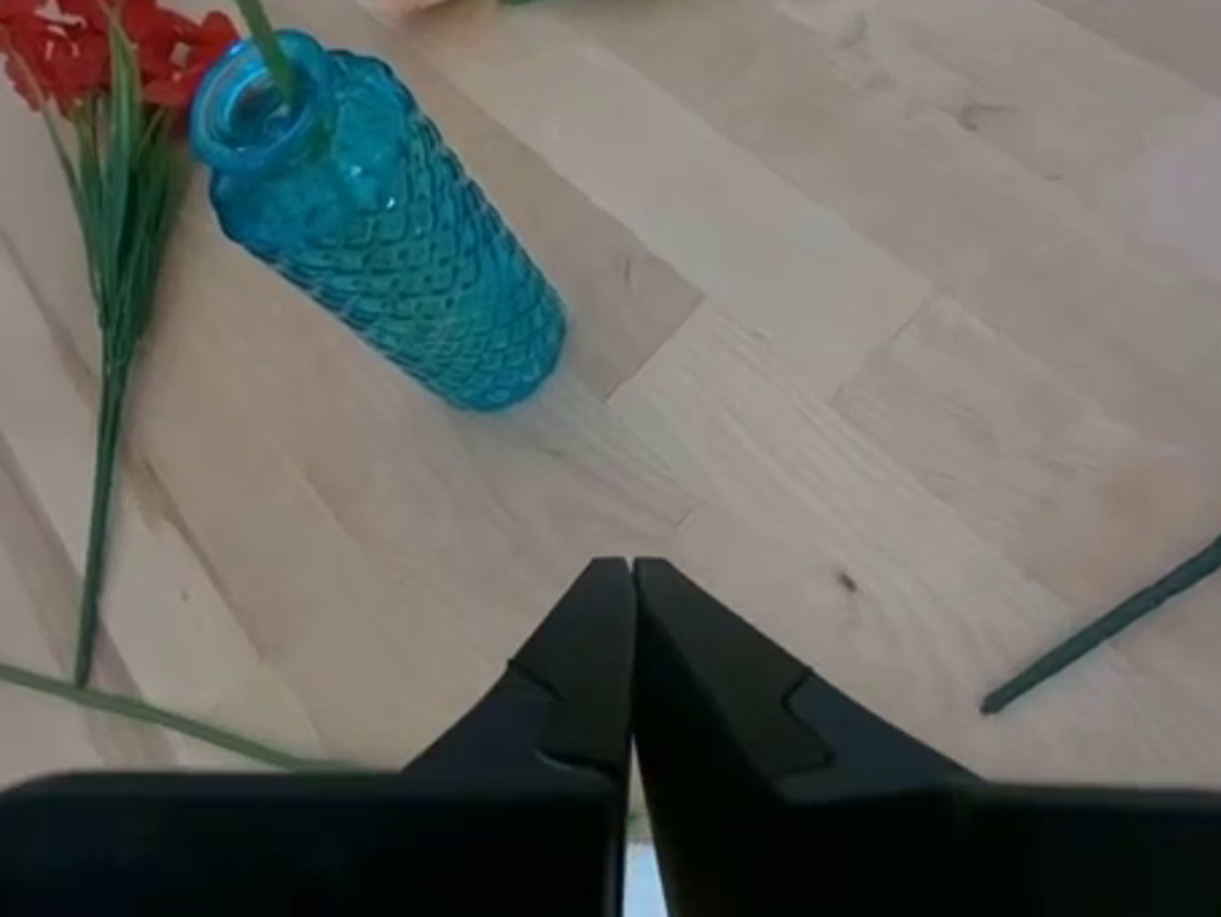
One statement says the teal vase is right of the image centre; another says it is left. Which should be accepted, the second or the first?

The second

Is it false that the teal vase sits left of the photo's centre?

No

